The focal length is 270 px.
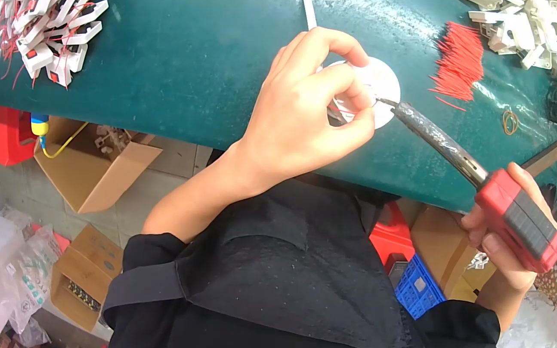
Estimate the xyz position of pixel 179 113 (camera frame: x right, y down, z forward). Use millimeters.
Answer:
(-112, -69, 278)

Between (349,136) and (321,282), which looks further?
(321,282)

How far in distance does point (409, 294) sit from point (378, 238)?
1.428 feet

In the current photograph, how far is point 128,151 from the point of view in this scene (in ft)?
2.153

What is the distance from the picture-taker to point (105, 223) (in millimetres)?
1113

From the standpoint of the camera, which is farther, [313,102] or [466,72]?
[466,72]

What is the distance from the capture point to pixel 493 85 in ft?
0.855

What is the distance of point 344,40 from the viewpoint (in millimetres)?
172

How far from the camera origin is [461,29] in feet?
0.753

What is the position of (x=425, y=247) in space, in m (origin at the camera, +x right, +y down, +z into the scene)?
(0.634, 0.316, 0.990)

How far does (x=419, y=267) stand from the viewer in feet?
3.185

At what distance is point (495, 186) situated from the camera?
126 millimetres

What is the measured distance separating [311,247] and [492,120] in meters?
0.309

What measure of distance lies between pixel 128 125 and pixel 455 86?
15.86 inches

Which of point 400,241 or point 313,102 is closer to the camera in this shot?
point 313,102

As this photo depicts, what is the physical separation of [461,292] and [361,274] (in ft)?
2.402

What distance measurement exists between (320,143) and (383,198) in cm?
37.3

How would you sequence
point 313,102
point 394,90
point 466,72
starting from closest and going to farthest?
point 313,102, point 394,90, point 466,72

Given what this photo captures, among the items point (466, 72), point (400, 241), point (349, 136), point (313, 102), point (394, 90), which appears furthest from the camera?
point (400, 241)

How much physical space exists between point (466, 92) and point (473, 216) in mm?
192

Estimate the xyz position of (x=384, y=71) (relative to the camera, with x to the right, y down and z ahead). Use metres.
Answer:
(0.088, -0.091, 0.203)

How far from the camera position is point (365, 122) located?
0.620ft

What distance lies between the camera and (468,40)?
0.230m
